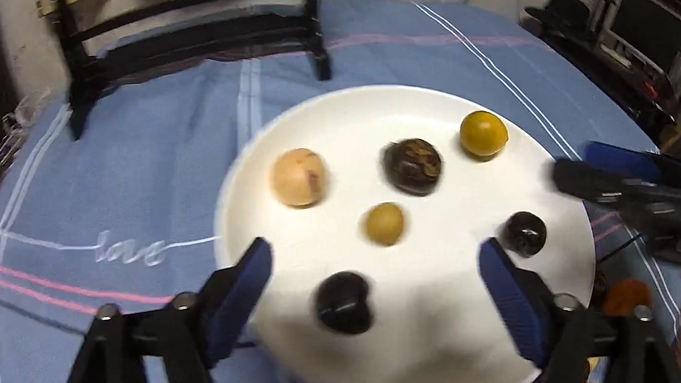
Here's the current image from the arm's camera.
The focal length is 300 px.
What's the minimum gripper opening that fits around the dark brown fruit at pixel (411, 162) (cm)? ~4 cm
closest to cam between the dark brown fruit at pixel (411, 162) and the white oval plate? the white oval plate
